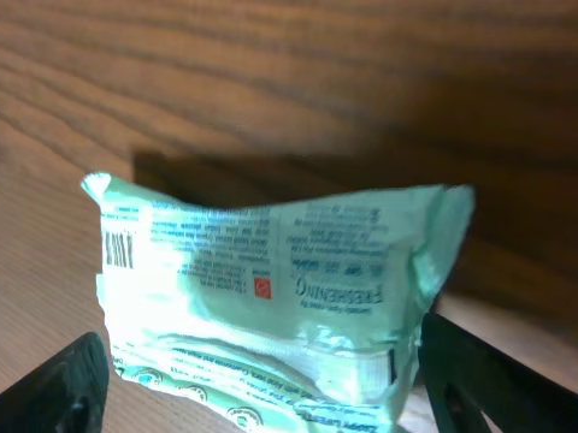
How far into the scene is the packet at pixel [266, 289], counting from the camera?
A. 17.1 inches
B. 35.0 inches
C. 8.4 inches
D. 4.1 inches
D
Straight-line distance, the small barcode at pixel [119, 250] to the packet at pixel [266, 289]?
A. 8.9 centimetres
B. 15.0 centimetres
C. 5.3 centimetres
C
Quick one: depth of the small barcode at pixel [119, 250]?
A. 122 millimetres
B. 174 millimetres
A
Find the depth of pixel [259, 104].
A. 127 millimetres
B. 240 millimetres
A
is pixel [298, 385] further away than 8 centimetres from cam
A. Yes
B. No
A
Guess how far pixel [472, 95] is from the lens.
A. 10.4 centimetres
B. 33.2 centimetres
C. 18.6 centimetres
A
